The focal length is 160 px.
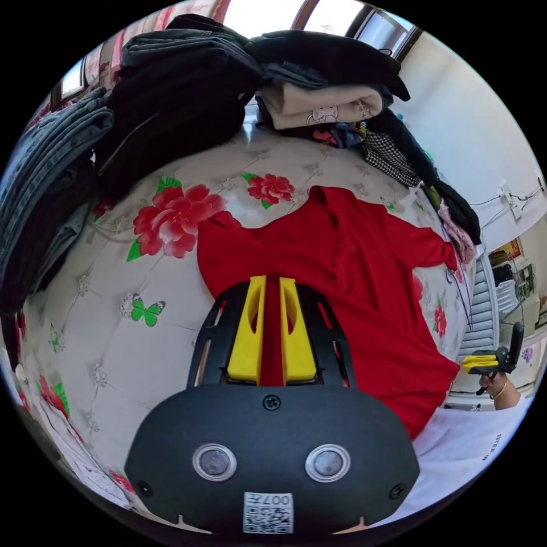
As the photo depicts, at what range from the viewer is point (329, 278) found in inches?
8.97

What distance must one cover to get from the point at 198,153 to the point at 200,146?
0.72 inches

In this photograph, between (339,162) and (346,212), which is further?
(339,162)

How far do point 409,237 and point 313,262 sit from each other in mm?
301

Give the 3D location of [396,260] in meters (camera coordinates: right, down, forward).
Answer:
(0.241, -0.034, 0.265)

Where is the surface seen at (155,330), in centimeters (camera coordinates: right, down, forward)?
(-15.4, 6.7, 16.5)

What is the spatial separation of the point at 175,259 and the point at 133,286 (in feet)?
0.246

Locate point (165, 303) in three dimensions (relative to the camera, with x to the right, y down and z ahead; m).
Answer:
(-0.143, 0.033, 0.178)

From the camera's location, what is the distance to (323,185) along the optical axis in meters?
0.308

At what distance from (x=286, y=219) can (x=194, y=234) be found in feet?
0.472

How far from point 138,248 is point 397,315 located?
44.1cm

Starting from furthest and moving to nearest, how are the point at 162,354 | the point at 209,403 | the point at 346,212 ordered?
the point at 346,212 → the point at 162,354 → the point at 209,403

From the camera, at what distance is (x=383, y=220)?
0.955 ft

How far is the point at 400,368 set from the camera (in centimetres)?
19.8

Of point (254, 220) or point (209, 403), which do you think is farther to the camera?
point (254, 220)

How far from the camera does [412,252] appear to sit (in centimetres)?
29.1

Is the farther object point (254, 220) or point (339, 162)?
point (339, 162)

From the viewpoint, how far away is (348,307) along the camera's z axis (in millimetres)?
211

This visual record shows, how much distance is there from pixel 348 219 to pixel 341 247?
67 mm

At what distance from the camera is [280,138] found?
35.2cm

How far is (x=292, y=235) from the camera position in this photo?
0.778 ft

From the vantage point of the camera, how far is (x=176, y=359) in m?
0.160

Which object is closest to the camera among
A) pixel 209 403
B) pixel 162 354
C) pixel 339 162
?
pixel 209 403
